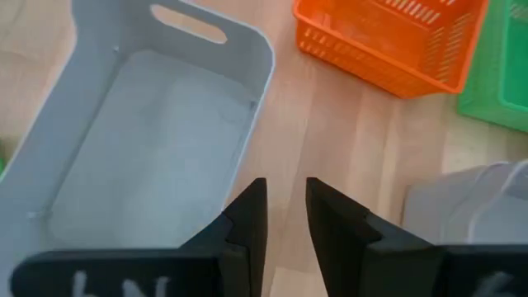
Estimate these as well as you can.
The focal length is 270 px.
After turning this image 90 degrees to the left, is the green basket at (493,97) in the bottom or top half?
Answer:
top
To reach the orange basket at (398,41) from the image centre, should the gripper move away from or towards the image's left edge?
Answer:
away from
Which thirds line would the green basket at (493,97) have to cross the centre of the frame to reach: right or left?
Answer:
left
